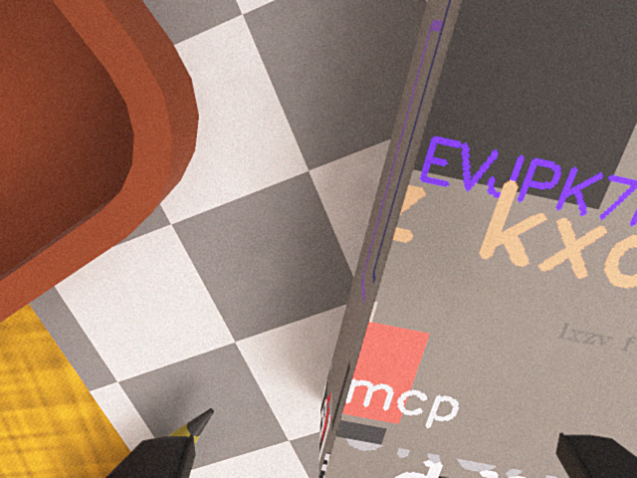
Query: Which one is closer to the lens, the surface at (229, 307) or the surface at (37, 37), in this image?
Result: The surface at (37, 37) is closer to the camera.
Query: Which one is closer to the lens, the surface at (426, 184) or the surface at (200, 93), in this image?
Result: The surface at (426, 184) is closer to the camera.
Query: I'm wondering how far the surface at (426, 184) is from the surface at (135, 214). Answer in cm. No need to be exact.
Result: Estimated: 6 cm.
